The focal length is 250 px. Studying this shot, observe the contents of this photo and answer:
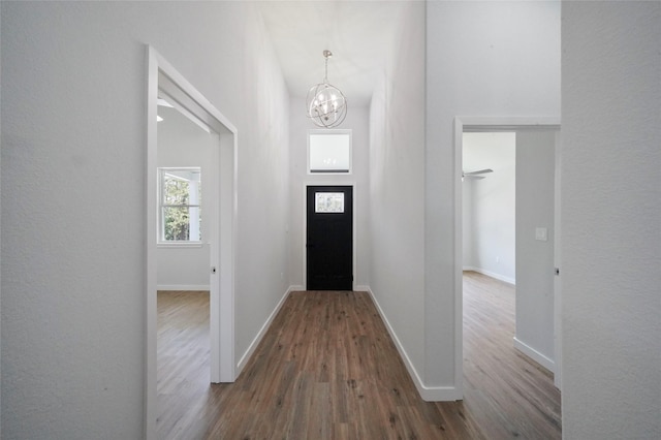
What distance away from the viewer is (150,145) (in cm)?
110

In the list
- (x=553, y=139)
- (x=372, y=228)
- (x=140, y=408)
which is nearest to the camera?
(x=140, y=408)

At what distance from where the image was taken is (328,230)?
16.3 feet

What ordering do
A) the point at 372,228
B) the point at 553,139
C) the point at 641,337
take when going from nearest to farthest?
the point at 641,337
the point at 553,139
the point at 372,228

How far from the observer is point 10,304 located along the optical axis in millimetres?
650

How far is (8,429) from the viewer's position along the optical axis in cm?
65

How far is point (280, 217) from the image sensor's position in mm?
4070

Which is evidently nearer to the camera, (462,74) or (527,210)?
(462,74)

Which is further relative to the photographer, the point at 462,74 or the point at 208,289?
the point at 208,289

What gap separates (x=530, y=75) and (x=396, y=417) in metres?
2.65

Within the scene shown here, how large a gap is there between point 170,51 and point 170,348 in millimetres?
2774

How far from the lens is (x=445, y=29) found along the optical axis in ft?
6.10

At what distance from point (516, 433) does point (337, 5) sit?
12.9 feet

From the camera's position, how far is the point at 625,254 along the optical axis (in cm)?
58

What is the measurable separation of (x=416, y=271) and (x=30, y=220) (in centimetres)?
212

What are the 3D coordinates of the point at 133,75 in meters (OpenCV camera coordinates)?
(-0.80, -0.59, 1.03)

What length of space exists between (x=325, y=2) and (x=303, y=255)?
12.4 ft

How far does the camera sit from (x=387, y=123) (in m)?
3.17

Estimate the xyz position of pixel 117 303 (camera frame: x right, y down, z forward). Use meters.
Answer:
(-0.81, 0.31, 0.95)

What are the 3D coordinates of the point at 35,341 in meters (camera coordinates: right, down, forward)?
(-0.82, 0.34, 0.70)

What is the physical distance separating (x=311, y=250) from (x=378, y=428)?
347cm

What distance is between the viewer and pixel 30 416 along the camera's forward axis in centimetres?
69

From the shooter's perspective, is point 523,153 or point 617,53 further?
point 523,153
